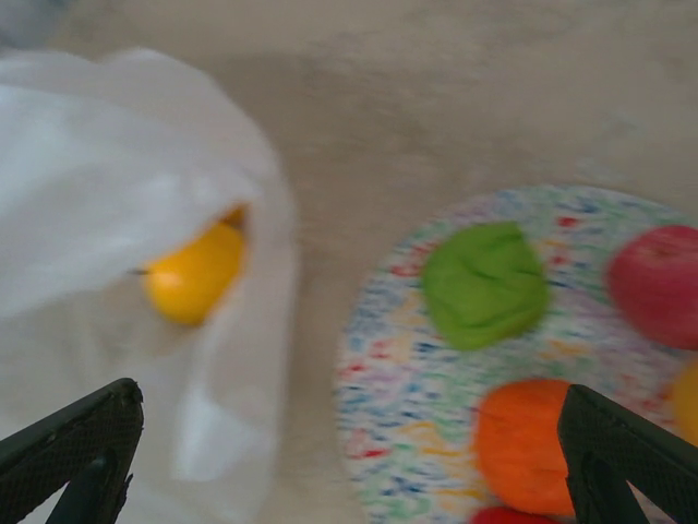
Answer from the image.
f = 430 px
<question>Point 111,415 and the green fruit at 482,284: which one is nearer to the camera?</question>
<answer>Point 111,415</answer>
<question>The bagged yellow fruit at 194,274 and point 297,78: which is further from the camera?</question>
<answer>Point 297,78</answer>
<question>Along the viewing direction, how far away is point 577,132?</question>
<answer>301 mm</answer>
